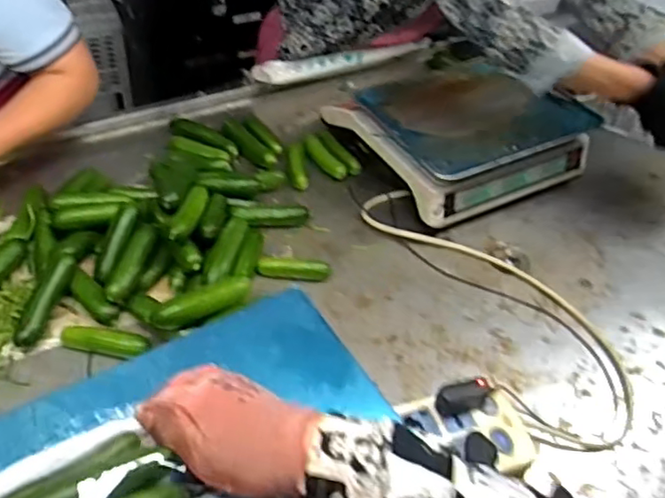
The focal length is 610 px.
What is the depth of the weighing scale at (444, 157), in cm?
102.3
